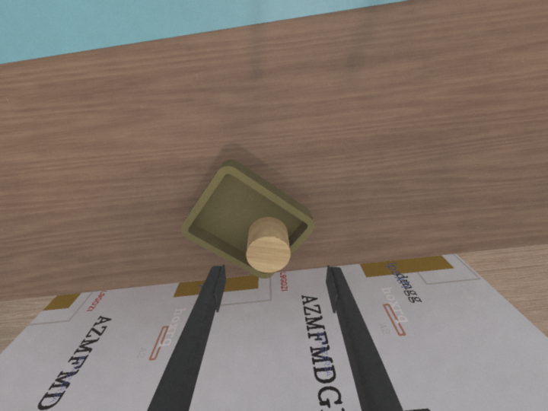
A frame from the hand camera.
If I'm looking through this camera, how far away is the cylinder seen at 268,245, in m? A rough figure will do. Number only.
0.23

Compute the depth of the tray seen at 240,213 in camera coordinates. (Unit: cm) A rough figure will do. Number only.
26

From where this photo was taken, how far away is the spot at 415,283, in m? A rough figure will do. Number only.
0.45

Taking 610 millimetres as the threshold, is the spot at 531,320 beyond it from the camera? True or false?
True

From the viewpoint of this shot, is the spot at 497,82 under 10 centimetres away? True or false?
False

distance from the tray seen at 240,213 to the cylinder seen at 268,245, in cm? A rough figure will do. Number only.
5

